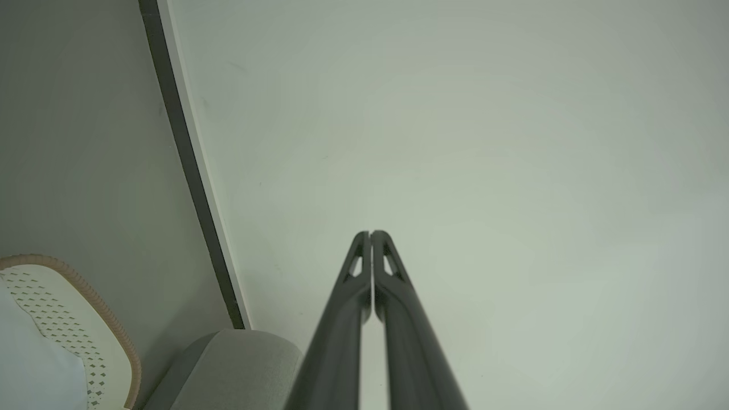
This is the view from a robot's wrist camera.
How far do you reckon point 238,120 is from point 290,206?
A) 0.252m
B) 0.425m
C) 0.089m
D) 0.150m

A)

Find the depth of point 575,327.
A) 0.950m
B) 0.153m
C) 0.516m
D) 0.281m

A)

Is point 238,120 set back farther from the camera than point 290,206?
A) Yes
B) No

B)

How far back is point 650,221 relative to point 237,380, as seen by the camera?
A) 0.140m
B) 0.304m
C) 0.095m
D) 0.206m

A)

